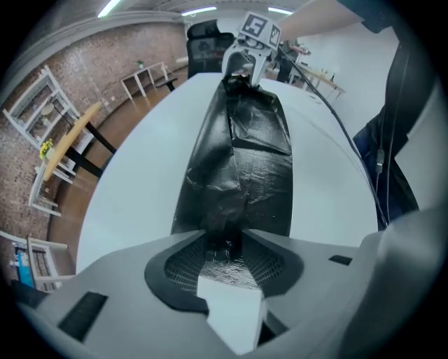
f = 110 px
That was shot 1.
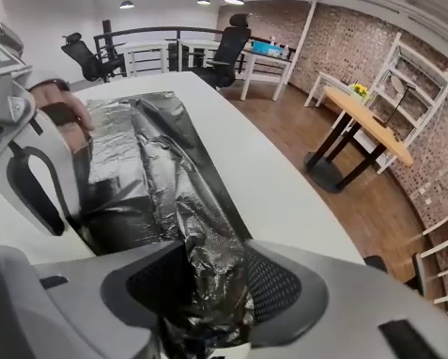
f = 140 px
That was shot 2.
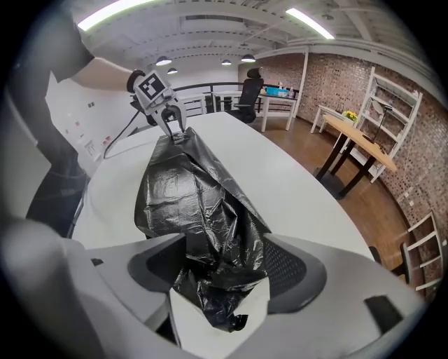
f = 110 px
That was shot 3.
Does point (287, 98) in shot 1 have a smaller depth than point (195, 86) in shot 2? yep
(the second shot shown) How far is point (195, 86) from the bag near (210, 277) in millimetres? 444 mm
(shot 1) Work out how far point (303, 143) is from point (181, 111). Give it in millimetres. 285 mm
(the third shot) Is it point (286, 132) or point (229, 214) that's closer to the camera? point (229, 214)
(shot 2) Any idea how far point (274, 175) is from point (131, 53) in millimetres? 2805 mm
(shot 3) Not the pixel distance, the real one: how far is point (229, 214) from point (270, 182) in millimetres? 94 mm
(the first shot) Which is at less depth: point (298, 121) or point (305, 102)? point (298, 121)
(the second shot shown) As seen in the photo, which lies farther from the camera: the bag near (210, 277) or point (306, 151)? point (306, 151)
